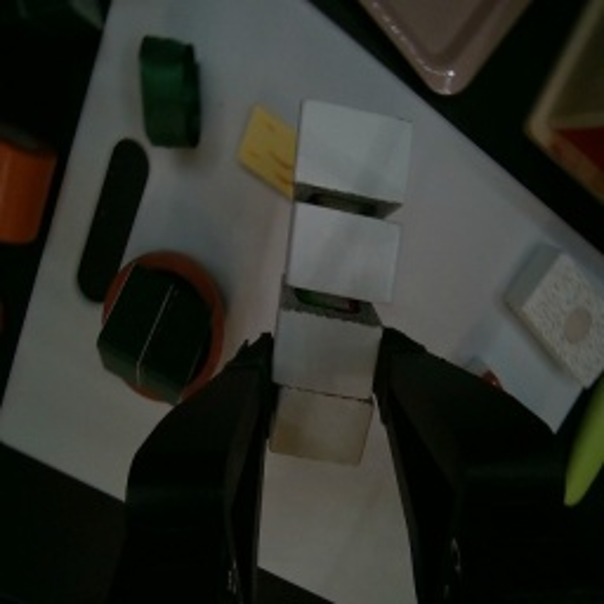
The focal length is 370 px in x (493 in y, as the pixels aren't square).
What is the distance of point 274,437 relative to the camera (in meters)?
0.125

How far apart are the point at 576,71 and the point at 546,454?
250 millimetres

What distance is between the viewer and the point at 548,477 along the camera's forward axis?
71mm

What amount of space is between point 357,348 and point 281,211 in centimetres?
14.8

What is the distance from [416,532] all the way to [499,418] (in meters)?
0.039

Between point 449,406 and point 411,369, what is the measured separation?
20mm

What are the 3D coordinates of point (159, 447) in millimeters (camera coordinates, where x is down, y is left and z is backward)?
(22, 29, -75)

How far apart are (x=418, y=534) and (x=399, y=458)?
1.7 cm

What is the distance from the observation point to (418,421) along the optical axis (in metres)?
0.094

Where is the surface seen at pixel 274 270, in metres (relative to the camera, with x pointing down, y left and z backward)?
(-0.018, 0.019, -0.267)

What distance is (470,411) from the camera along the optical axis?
0.082 metres

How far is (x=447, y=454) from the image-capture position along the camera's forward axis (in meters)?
0.080

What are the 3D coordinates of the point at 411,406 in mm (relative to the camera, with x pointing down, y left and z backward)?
(21, -29, -98)

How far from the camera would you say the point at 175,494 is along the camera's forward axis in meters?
0.070

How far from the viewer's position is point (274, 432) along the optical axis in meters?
0.125

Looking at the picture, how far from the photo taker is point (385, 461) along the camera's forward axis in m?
0.300

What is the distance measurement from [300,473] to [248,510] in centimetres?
20.1

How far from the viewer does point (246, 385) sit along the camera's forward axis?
0.100 meters
